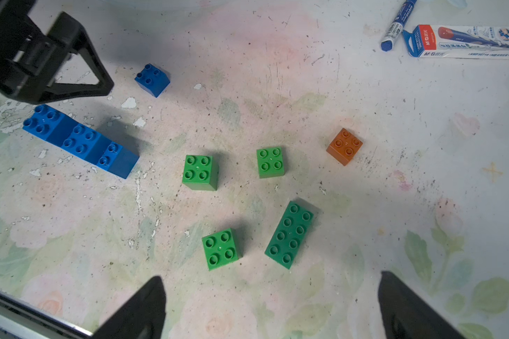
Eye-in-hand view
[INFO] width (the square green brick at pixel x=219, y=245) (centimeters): 3.3
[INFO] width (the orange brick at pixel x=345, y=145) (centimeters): 3.1
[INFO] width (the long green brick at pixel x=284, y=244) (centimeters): 3.1
